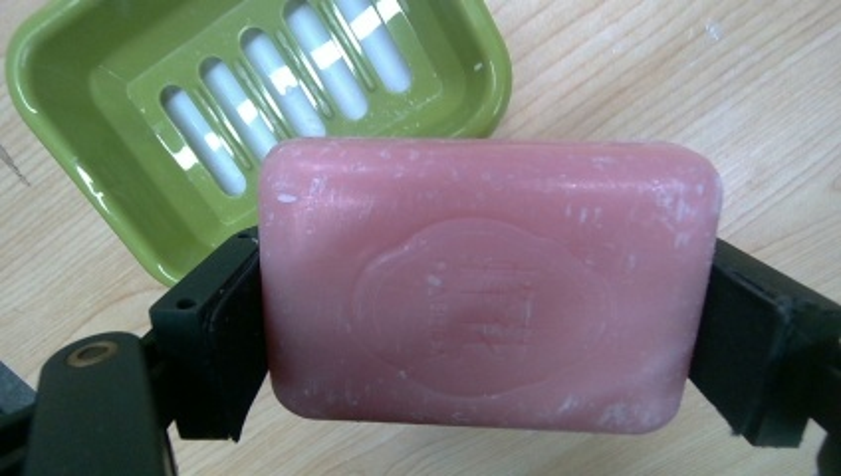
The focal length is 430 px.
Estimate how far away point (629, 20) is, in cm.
14.9
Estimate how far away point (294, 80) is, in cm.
14.2
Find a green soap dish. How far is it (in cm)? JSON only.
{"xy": [165, 86], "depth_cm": 13.9}
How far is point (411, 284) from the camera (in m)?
0.07
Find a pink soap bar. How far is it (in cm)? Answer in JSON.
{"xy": [486, 266], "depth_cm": 6.9}
